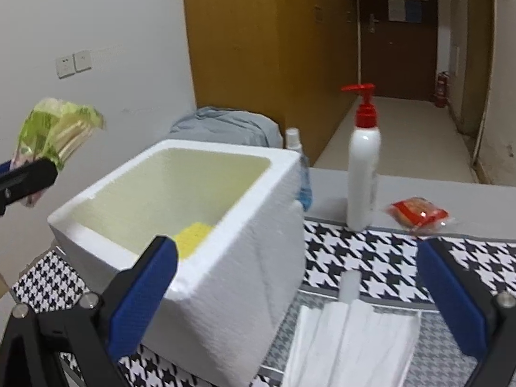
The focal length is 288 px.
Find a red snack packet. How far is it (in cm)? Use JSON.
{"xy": [418, 212], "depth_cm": 38.0}
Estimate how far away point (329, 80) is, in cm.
233.5
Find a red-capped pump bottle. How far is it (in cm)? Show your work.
Pixel: (364, 165)
Edges: (348, 157), (379, 156)
Apparent size = sqrt((379 - 348)**2 + (157 - 156)**2) = 31 px
Physical size ~ 3.9 cm
Depth = focal length * physical size / apparent size = 288 * 3.9 / 31 = 36.2 cm
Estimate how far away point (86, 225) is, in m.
0.20
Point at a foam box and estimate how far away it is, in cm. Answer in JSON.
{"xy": [220, 287], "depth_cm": 14.8}
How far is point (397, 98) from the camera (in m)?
3.69
